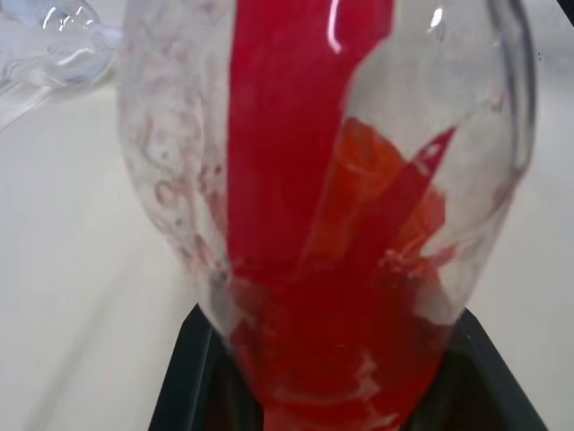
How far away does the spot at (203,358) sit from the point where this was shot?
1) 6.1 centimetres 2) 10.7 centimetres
1
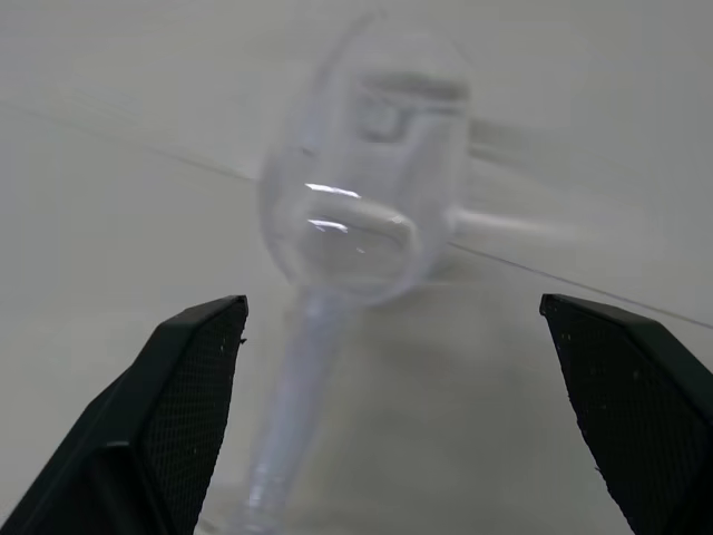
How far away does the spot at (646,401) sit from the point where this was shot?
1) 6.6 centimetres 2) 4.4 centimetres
1
